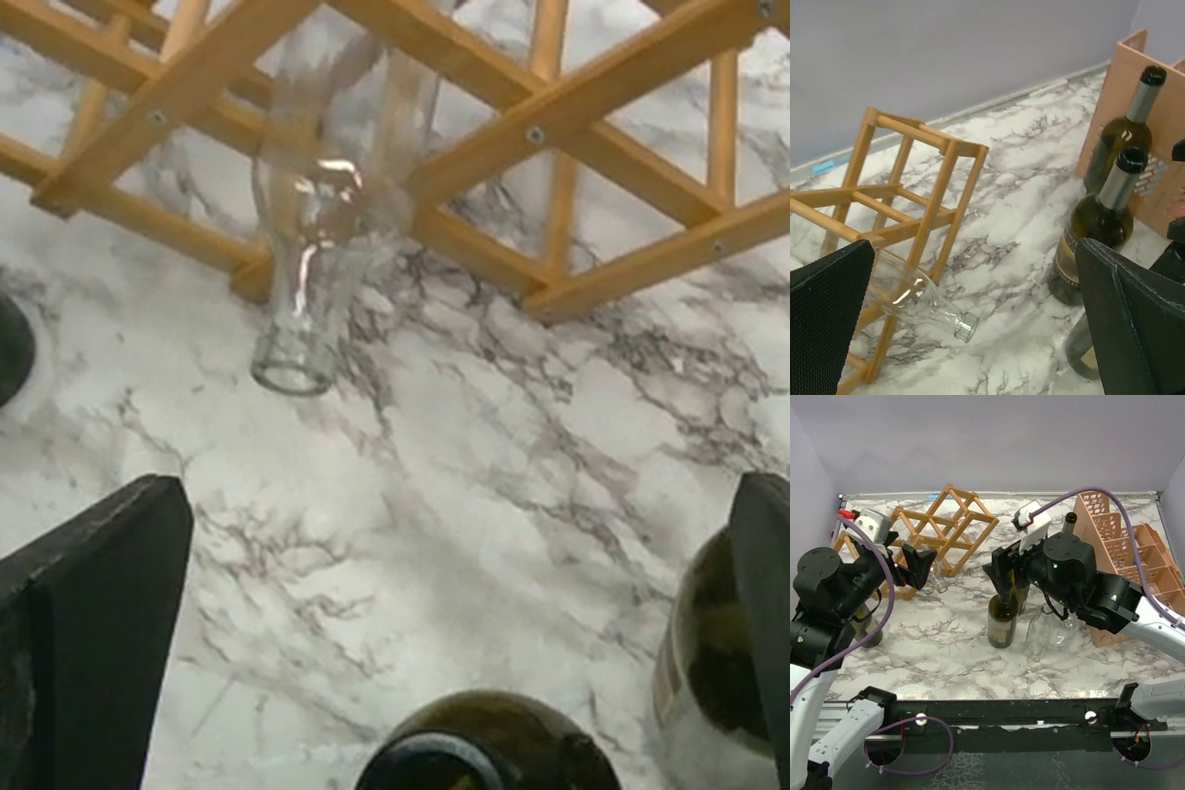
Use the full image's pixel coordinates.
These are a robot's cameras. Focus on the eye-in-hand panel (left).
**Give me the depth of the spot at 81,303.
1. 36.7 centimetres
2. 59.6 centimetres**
2.

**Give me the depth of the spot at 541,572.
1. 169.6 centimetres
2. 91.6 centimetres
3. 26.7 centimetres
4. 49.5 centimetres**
4.

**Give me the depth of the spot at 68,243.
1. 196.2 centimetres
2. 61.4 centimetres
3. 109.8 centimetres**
2.

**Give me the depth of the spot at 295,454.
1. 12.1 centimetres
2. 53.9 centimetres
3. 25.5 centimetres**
2.

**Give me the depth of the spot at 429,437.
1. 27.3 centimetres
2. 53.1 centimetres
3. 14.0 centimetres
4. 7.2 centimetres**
2.

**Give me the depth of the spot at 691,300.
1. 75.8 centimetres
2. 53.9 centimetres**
2.

